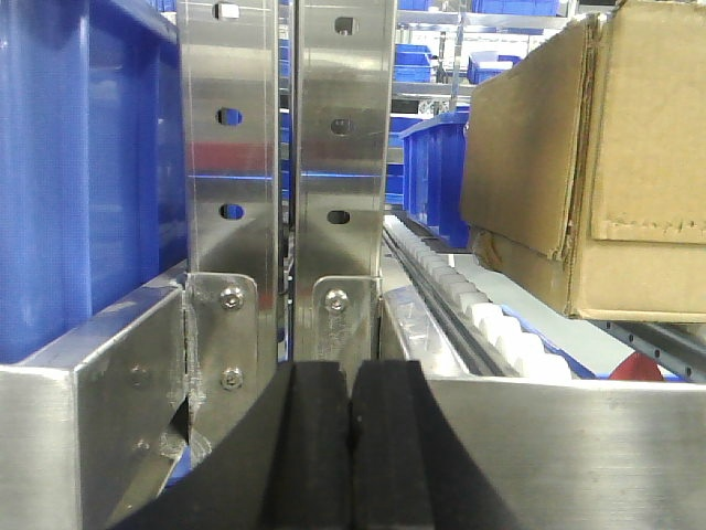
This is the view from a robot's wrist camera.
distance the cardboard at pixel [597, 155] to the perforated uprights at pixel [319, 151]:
18.0 centimeters
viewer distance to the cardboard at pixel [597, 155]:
34.2 centimeters
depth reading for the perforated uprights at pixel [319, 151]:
28.4 centimeters
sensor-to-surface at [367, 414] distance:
8.8 centimeters
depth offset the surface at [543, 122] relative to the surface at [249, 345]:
10.1 centimeters
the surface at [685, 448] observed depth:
19.0 centimeters
